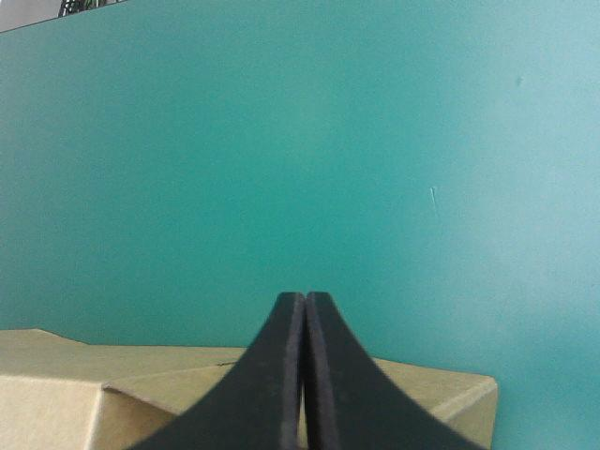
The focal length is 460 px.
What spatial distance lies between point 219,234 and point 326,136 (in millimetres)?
120

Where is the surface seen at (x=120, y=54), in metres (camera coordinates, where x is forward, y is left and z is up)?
(0.483, 0.185, 0.154)

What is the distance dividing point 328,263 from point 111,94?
29.8 cm

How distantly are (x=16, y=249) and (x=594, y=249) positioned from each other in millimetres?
563

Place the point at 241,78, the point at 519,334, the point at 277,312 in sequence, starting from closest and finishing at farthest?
the point at 277,312, the point at 519,334, the point at 241,78

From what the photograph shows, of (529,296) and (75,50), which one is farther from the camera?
(75,50)

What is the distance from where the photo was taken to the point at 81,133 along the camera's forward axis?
19.59 inches

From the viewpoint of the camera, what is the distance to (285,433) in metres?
0.06

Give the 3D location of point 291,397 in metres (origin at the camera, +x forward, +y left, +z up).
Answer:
(0.074, 0.001, -0.031)

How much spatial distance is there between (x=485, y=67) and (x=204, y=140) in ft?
0.76

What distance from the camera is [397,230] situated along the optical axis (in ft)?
1.06

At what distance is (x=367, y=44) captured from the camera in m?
0.36

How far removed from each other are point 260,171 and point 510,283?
203 millimetres

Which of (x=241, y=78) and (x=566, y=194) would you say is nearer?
(x=566, y=194)

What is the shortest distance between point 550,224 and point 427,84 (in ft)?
0.41

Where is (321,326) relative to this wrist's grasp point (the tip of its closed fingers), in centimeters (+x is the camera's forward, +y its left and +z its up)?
(-2.4, -0.3, 0.6)

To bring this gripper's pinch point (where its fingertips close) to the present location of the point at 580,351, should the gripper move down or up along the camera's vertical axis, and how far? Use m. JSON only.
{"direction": "down", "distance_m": 0.048}

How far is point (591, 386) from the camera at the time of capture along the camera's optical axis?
0.813 feet

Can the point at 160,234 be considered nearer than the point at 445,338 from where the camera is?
No

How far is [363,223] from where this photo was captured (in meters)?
0.34

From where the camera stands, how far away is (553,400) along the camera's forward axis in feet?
0.84

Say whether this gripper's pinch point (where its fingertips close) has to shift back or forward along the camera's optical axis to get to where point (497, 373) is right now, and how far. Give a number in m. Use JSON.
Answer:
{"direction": "forward", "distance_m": 0.151}

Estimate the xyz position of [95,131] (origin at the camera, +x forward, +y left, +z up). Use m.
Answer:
(0.484, 0.212, 0.074)

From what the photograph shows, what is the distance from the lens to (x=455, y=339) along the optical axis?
289 mm

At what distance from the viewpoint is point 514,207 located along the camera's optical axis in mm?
287

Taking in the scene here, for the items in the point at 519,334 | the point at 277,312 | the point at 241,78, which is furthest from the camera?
the point at 241,78

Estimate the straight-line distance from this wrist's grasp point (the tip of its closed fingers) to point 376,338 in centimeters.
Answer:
20.9
